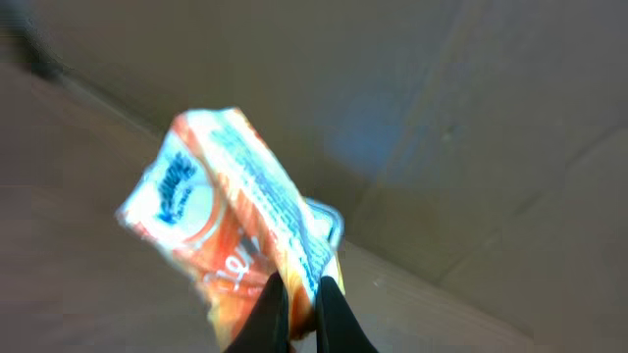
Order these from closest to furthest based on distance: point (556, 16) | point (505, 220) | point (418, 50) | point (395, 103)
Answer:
1. point (556, 16)
2. point (418, 50)
3. point (395, 103)
4. point (505, 220)

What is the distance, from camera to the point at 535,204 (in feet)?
0.996

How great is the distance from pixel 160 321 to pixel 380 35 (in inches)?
14.60

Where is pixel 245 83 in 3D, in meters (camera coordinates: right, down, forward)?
(-0.080, -0.112, 0.391)

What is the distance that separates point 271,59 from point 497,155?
0.810 ft

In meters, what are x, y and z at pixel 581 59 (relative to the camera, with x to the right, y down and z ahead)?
(0.185, -0.079, 0.216)

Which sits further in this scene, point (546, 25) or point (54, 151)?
point (54, 151)

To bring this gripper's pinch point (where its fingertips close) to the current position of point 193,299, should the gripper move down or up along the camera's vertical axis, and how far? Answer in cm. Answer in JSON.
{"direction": "down", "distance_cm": 11.1}

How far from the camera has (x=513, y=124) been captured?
26.4 centimetres

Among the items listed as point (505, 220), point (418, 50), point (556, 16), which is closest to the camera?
point (556, 16)

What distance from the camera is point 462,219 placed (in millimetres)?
358

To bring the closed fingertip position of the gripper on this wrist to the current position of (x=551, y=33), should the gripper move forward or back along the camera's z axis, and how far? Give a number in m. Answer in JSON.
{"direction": "forward", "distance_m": 0.120}

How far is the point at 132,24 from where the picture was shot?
1.403ft

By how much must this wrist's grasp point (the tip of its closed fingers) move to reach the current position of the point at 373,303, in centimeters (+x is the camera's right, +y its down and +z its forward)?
(7.9, 12.8, 30.8)

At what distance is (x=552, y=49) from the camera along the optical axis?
220 millimetres

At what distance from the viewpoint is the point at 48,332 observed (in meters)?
0.329

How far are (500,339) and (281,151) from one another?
371mm

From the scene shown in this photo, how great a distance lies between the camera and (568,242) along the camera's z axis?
31.3 cm

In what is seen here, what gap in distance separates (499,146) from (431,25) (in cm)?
12.3

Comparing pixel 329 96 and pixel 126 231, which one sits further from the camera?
pixel 126 231

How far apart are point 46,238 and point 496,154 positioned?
1.697 ft

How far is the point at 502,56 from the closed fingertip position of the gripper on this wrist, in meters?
0.237

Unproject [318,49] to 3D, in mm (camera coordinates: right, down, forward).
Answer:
(7, -122, 310)

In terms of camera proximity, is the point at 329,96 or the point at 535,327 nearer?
the point at 329,96

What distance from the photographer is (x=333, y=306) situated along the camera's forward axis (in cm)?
7.2

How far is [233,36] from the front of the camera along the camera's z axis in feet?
1.156

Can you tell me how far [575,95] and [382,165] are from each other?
181mm
